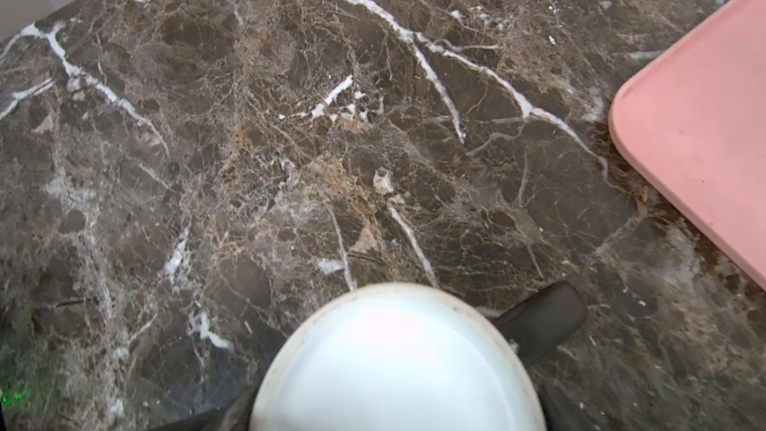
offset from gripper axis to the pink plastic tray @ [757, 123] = right by 0.211 m, then up by 0.035 m
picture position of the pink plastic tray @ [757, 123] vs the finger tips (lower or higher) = higher
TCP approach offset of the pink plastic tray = 0.138 m
